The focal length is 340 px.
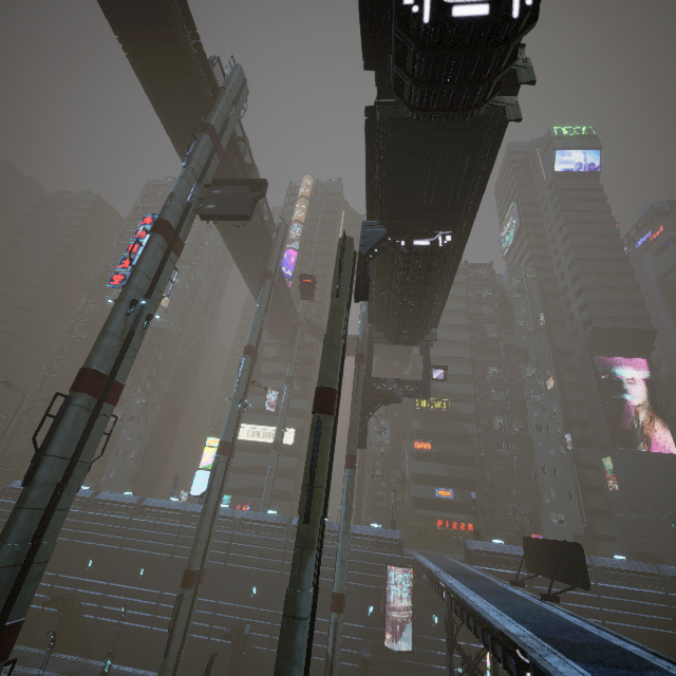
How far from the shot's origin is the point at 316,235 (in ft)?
242

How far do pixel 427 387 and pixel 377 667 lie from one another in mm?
25553

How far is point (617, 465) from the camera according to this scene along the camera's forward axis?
46.2 metres

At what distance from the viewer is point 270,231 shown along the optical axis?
40.3 meters

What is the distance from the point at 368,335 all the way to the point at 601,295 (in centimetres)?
4513

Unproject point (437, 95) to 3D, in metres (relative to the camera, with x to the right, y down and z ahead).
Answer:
(3.18, -7.72, 10.77)

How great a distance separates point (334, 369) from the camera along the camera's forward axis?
1370 cm

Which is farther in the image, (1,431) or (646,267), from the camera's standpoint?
(646,267)

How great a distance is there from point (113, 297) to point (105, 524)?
46.0 meters

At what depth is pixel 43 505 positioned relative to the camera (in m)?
12.8

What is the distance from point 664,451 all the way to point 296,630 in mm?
63755

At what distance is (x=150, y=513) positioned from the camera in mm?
38344

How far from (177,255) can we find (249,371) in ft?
48.1

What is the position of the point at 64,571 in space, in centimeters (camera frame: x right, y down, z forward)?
(-2918, 2501, 3612)

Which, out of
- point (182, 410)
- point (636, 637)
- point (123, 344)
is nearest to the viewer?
point (123, 344)

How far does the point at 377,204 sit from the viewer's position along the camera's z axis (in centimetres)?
1789

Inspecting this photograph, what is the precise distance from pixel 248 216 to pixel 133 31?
15.1 m

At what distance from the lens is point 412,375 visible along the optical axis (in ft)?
180

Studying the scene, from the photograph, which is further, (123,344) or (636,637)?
(636,637)

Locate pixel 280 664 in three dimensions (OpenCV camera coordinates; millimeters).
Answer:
(-1623, 9219, 9531)

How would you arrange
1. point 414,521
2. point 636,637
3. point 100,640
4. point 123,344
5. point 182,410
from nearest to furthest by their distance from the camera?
1. point 123,344
2. point 636,637
3. point 100,640
4. point 414,521
5. point 182,410

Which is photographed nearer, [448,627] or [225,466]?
[448,627]

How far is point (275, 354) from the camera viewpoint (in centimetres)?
5922
